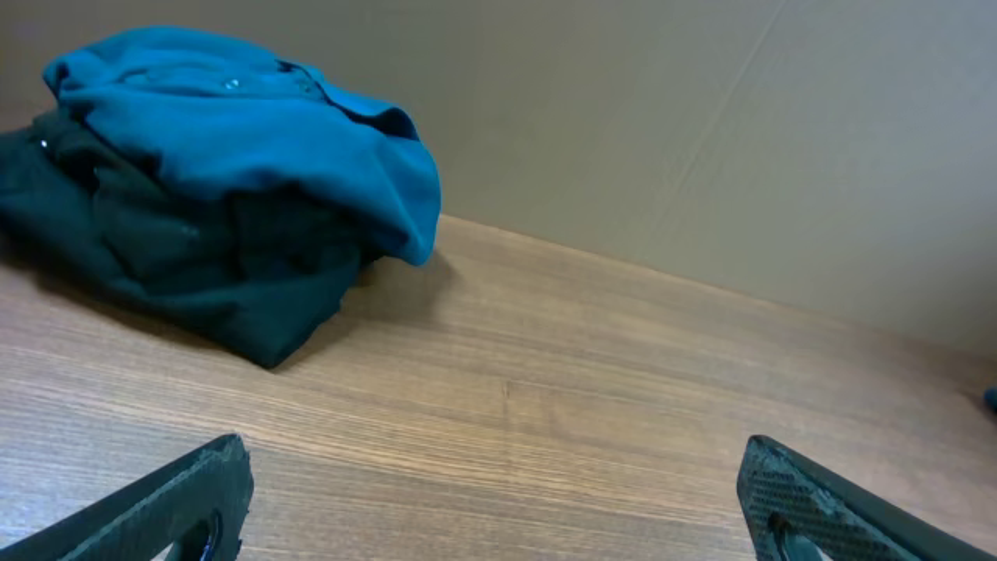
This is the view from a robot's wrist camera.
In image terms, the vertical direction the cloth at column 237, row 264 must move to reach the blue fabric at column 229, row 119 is up.
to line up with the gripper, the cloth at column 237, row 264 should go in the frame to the right.
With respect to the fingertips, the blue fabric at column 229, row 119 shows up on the left side of the frame.
